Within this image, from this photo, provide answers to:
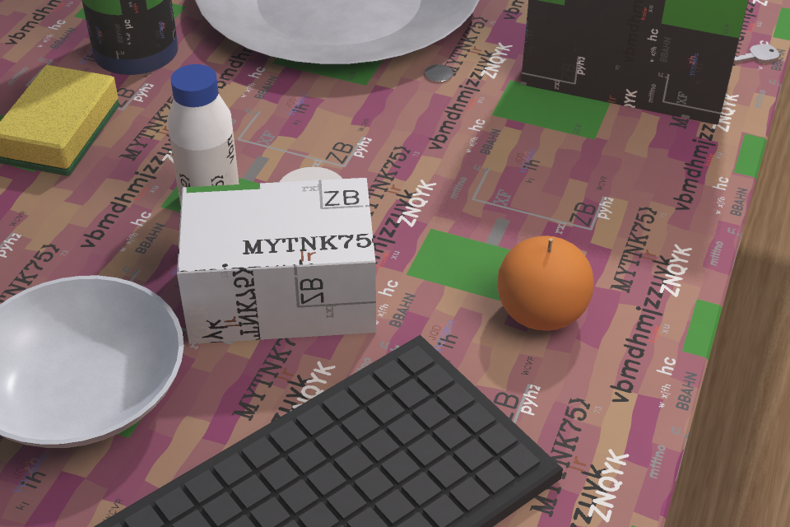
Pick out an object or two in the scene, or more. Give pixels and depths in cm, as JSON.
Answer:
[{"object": "sponge", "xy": [57, 119], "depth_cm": 89.4}, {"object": "key", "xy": [759, 54], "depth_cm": 99.9}]

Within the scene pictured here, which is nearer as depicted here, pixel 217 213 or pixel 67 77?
pixel 217 213

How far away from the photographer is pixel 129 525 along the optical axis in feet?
2.166

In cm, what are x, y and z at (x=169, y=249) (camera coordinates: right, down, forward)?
(-15.5, -0.9, 83.8)

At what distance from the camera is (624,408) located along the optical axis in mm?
740

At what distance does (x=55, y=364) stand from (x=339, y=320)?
179 millimetres

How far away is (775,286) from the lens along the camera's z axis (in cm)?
212.1

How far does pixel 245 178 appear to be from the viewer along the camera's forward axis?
89.2cm

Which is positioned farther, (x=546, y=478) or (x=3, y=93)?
(x=3, y=93)

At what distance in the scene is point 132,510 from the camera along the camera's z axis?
671 mm

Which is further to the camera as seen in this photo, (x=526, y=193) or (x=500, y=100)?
(x=500, y=100)

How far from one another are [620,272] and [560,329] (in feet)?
0.227

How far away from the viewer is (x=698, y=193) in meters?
0.881

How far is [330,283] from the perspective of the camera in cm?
74.8

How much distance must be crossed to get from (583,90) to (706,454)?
3.467 ft

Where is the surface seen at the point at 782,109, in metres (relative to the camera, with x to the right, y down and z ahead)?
(0.790, -0.313, 2.479)

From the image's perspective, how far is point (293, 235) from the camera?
0.754 meters

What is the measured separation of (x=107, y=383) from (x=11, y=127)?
0.245 m
